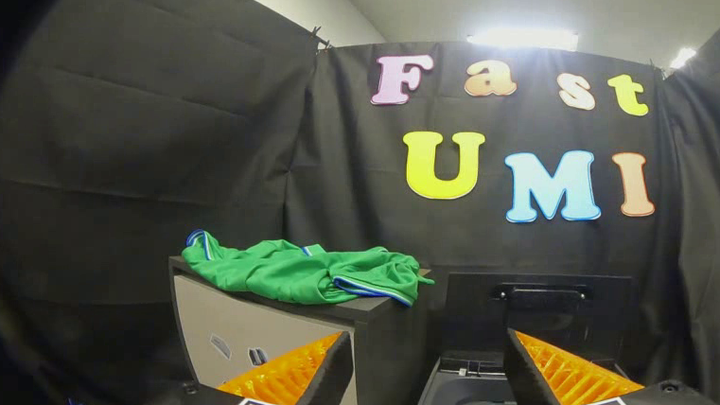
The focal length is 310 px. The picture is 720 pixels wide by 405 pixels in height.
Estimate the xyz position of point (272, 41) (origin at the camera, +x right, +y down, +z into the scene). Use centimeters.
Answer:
(-44.4, -81.6, 117.9)

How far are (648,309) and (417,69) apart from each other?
155.0 cm

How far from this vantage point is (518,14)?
6.476ft

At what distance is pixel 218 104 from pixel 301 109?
0.42 metres

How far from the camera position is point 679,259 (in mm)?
594

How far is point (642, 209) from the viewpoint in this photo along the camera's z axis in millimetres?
807

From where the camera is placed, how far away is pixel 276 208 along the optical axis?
1.17 metres

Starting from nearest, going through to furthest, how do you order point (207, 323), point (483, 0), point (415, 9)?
1. point (207, 323)
2. point (483, 0)
3. point (415, 9)

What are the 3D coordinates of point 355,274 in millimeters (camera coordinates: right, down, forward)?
(-8, 101, 371)

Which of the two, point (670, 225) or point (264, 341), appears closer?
point (264, 341)

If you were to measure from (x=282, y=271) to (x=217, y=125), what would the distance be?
86.2cm

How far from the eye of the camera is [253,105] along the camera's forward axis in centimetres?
111.2

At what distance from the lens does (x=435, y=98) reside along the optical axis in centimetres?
124.2

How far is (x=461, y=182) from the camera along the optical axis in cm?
111.7

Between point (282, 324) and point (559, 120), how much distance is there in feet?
4.07

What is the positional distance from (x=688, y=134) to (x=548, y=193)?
0.78 metres

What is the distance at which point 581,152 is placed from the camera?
0.95m

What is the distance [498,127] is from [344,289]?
41.96 inches

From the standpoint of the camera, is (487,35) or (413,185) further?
(487,35)

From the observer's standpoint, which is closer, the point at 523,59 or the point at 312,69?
the point at 523,59

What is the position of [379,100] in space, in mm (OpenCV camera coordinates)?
(68, -506, 1284)

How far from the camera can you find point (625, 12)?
1.36 meters

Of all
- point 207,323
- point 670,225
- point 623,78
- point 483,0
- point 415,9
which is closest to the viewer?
point 207,323
